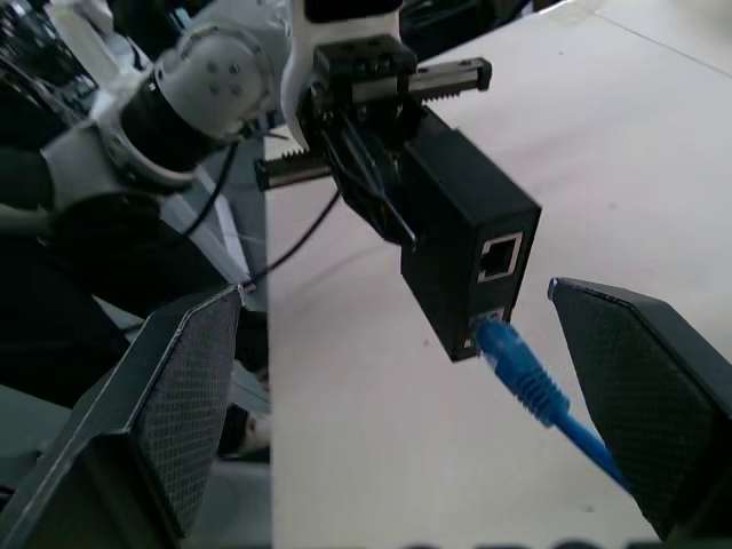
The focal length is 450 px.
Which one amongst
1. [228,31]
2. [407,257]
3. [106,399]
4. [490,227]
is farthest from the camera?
[228,31]

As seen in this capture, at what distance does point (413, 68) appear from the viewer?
0.544ft

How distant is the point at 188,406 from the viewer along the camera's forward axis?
0.232ft

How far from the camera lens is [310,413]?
0.272 m

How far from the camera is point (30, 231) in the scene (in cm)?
28.7

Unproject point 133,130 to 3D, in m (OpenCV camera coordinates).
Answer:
(-0.132, -0.083, 0.260)

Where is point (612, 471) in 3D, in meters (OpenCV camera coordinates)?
(0.058, 0.045, 0.103)

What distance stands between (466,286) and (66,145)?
26.8 centimetres

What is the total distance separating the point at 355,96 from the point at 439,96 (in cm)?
3.8

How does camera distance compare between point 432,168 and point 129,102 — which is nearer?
point 432,168

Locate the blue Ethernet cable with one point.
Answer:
(522, 378)

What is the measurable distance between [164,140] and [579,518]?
278mm

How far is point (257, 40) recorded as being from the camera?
22.0 centimetres

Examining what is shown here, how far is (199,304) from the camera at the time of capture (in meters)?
0.081

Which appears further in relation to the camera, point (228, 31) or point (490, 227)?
point (228, 31)

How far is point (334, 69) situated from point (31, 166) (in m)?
0.220

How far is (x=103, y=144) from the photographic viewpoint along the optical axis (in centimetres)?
27.1

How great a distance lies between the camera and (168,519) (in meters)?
0.064
